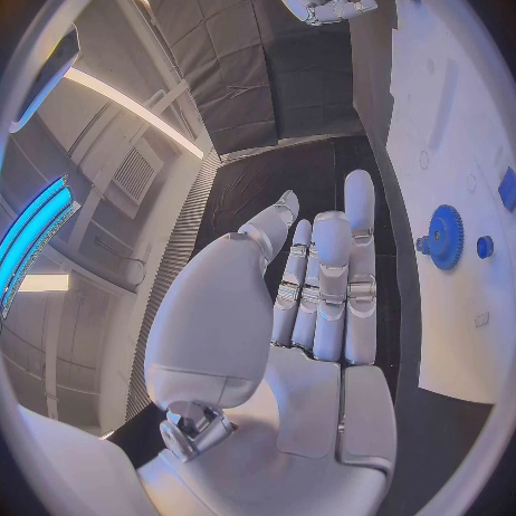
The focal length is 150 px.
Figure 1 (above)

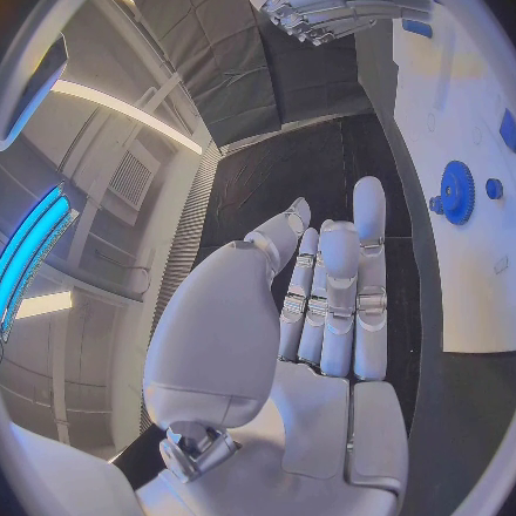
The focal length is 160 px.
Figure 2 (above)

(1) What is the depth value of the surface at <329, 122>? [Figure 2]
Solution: 3.1 feet
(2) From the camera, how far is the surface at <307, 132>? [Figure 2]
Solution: 3.4 feet
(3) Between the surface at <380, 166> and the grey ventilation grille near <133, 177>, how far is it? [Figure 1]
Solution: 7.8 feet
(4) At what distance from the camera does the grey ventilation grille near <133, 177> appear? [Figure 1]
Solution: 4.9 feet
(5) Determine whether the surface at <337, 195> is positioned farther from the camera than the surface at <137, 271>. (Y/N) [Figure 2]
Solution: N
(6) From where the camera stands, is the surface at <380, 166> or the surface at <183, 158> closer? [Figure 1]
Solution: the surface at <380, 166>
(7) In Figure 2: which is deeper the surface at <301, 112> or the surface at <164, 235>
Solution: the surface at <164, 235>
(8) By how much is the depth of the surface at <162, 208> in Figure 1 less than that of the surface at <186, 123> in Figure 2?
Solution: 1.7 feet
